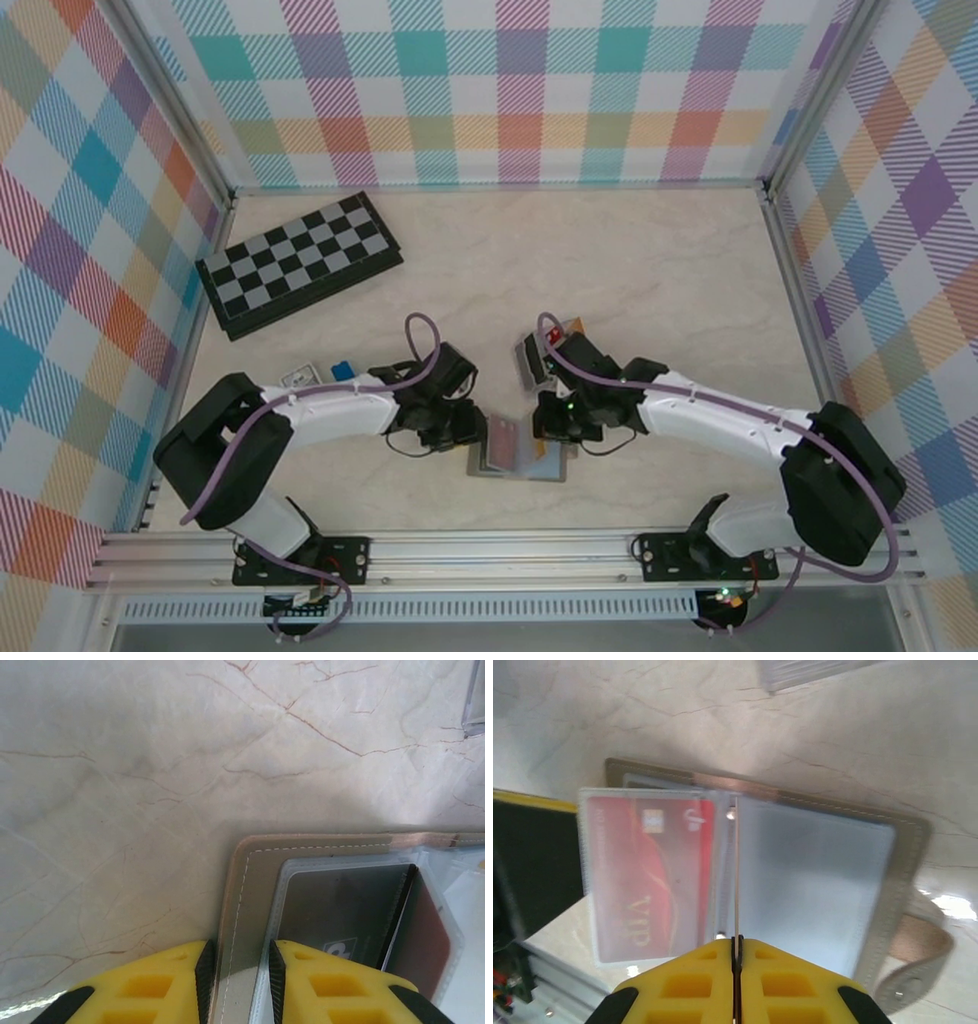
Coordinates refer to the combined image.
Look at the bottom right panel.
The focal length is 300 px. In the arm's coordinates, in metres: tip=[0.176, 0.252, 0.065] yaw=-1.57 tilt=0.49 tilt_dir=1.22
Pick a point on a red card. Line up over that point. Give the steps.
Red card: at (656, 880)
Going straight down, the gripper lands at: (787, 888)
Gap right in the image ≈ -0.057 m
Gap up in the image ≈ 0.003 m
Image right, in the arm's axes = (cos(yaw), sin(yaw)) = (cos(-1.57), sin(-1.57)) = (0.001, -1.000)
Image up, in the arm's axes = (-sin(yaw), cos(yaw)) = (1.000, 0.001)
Move = gap right × image right + gap up × image up = -0.057 × (0.001, -1.000) + 0.003 × (1.000, 0.001) = (0.003, 0.057) m
Goal = tip + move = (0.176, 0.252) + (0.003, 0.057) = (0.179, 0.309) m
Distance to move = √(0.003² + 0.057²) = 0.057 m
Lined up before the move (within 0.02 m)? 0.057 ≥ 0.02, so no
